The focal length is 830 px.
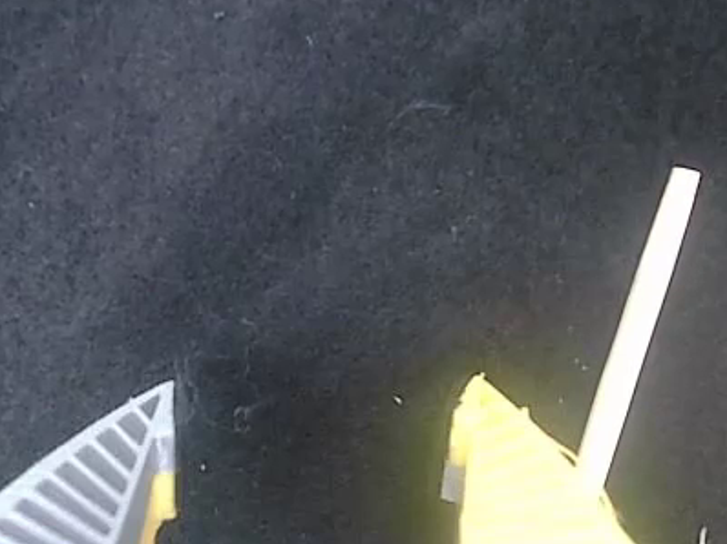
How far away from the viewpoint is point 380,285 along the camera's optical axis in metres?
0.146

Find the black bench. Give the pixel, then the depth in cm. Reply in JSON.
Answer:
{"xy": [73, 81], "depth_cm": 13.3}

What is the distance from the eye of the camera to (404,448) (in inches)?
5.90

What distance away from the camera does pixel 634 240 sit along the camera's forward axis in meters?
0.154

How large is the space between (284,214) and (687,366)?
0.078 m

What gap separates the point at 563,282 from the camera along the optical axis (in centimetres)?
15.2

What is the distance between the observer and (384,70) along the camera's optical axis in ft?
0.468

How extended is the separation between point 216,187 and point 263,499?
5.6cm

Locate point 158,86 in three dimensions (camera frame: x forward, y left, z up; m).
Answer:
(0.136, 0.034, 0.031)

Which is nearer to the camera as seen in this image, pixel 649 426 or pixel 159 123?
pixel 159 123

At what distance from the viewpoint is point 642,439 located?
158mm

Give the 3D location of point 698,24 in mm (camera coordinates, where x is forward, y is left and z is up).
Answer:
(152, -57, 43)

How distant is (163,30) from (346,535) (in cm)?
9.4

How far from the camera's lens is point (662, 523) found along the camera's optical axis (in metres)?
0.161

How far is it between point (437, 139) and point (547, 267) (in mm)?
30

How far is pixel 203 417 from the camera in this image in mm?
143
